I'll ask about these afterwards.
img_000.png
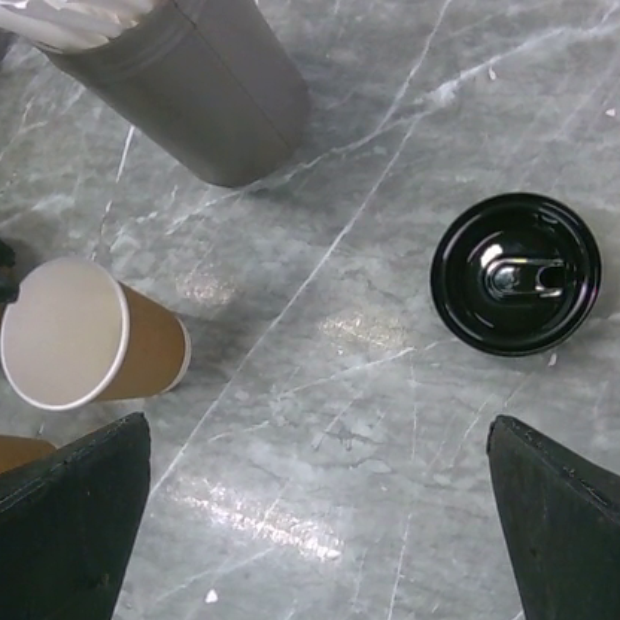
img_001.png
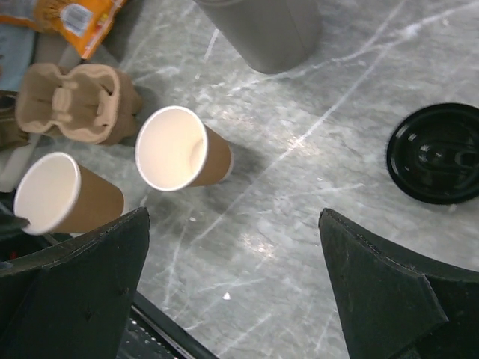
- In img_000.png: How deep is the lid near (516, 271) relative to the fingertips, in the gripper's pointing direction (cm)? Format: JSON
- {"estimate_cm": 17.0}
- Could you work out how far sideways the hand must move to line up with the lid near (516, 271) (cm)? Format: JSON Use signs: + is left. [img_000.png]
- {"left_cm": -10.4}
